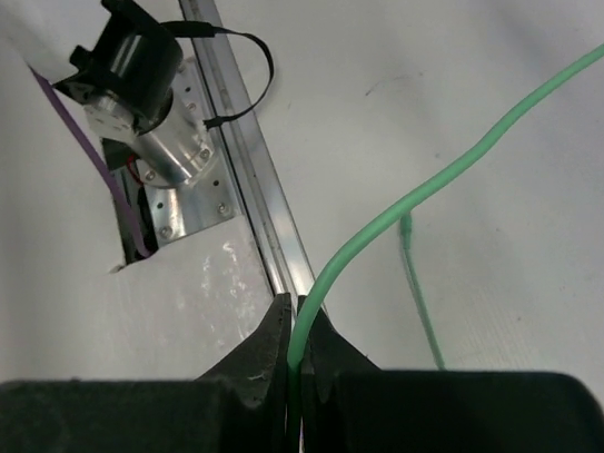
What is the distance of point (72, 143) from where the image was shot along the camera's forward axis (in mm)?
476

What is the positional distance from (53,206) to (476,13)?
1.587 feet

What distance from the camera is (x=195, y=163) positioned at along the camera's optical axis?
0.421m

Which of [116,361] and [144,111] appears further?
[116,361]

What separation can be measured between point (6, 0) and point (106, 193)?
8.79 inches

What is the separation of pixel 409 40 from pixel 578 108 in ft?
0.568

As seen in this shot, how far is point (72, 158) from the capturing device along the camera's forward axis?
0.470 meters

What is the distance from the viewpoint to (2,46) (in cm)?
53.6

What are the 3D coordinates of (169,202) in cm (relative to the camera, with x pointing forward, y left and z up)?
(42.6, 13.0, 2.4)

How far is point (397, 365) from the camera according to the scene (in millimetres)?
357

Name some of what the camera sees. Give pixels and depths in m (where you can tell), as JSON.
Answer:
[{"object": "cable", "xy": [436, 178]}, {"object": "brushed metal rail", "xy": [249, 195], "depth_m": 0.426}]

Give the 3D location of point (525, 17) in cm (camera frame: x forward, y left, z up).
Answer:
(43.7, -22.5, 21.0)

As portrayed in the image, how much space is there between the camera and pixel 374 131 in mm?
425

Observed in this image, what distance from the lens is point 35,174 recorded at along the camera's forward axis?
0.472 m

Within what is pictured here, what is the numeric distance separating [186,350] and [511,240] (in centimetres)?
29.6

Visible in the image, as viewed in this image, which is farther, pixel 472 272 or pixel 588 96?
pixel 588 96

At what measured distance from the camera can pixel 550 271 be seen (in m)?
0.360

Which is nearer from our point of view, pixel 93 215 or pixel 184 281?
pixel 184 281
